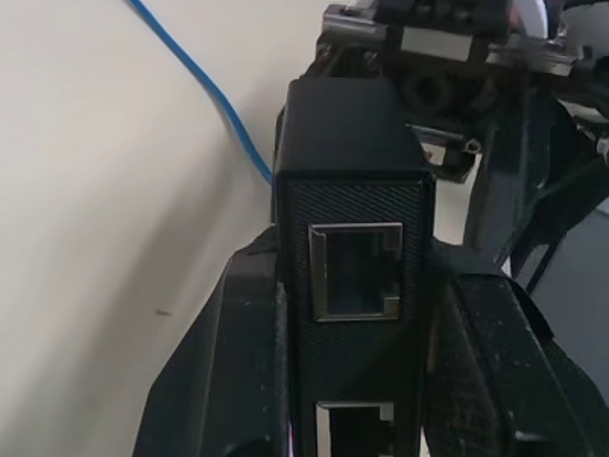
Query: Is the point at <368, 67> out past 40 cm from the camera?
Result: nope
Query: Which of the two, the point at <425, 35> or the box @ <354, 213>, is further from the camera?
Result: the point at <425, 35>
Query: Distance of the point at <76, 261> from the lens?
Result: about 26.9 cm
